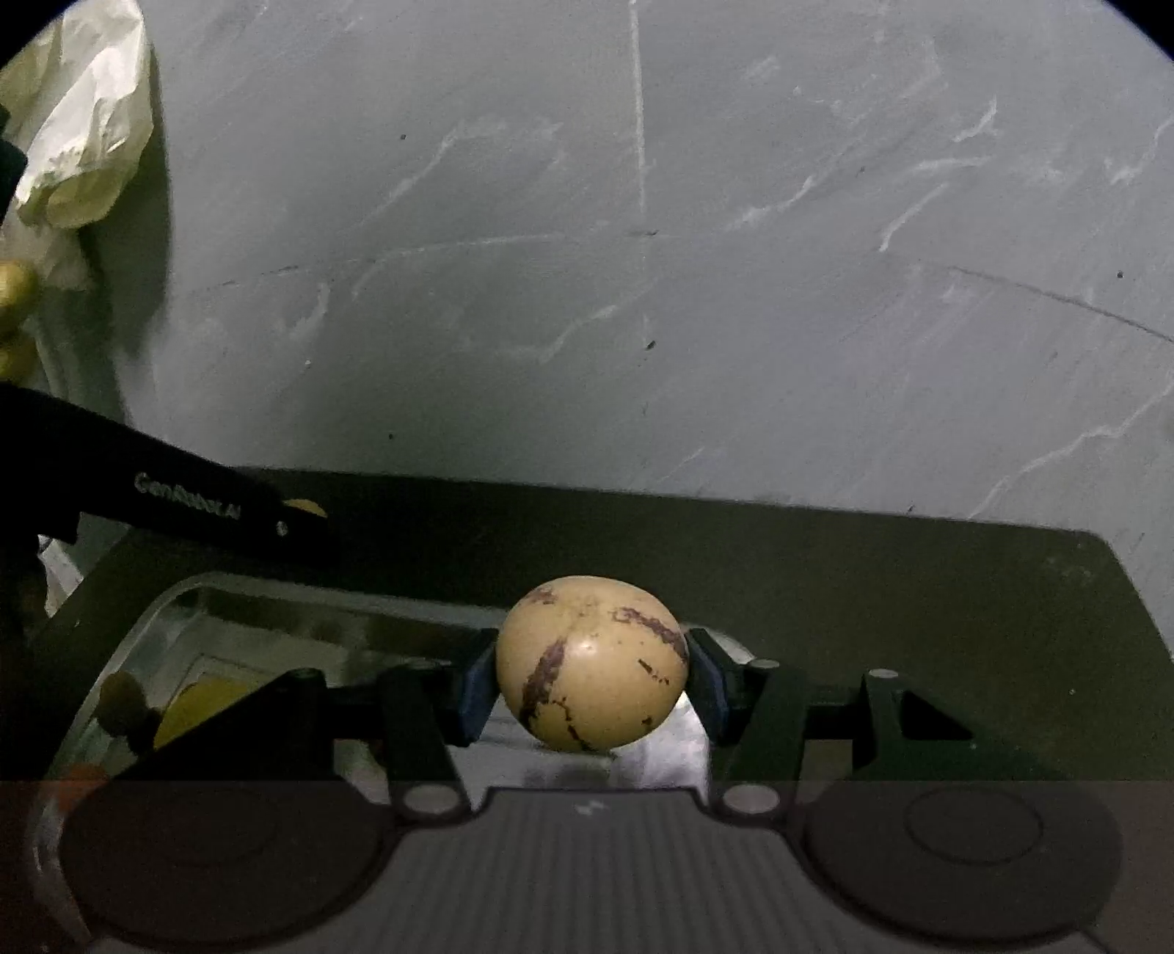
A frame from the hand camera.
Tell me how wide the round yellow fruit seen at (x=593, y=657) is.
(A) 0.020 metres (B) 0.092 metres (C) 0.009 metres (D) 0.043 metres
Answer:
(D) 0.043 metres
